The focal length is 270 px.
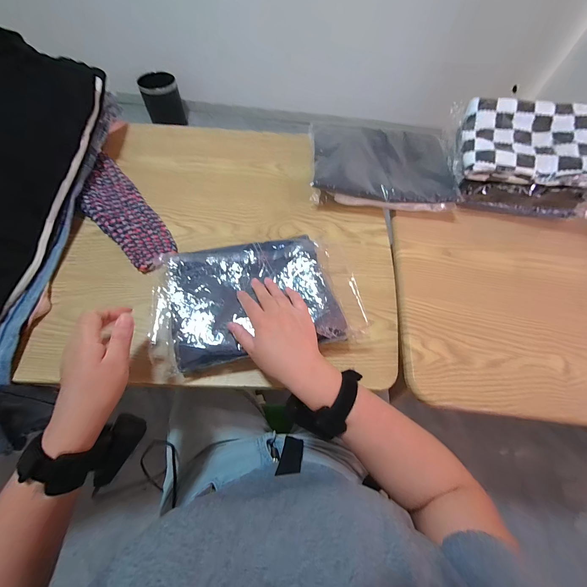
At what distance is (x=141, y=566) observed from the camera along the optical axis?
20.7 cm

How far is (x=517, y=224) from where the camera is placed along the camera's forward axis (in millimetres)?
541

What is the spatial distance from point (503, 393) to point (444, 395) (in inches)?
3.40

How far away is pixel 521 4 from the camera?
1489 mm

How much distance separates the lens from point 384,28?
1.90 metres

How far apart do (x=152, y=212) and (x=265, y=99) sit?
2287mm

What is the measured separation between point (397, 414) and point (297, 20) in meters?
2.65

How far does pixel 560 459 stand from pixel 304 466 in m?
1.35

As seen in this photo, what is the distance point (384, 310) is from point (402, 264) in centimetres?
10.1

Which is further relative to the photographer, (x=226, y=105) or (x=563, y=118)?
(x=226, y=105)

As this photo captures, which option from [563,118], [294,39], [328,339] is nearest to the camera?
[328,339]

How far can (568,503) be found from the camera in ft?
3.53

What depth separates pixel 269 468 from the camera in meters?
0.40

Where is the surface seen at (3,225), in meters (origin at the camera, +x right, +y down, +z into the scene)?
(-0.573, -0.134, 0.535)

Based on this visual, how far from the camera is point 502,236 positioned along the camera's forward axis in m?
0.54

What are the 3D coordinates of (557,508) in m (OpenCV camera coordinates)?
(1.052, 0.858, 1.082)

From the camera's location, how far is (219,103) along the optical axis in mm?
2120

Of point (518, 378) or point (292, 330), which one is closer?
point (292, 330)

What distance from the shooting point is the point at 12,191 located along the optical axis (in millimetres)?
545

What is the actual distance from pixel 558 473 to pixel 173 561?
1575mm

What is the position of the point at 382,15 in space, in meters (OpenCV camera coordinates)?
(0.614, -1.913, 1.862)

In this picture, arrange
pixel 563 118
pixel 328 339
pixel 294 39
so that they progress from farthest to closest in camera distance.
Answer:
1. pixel 294 39
2. pixel 563 118
3. pixel 328 339

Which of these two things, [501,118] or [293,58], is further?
[293,58]
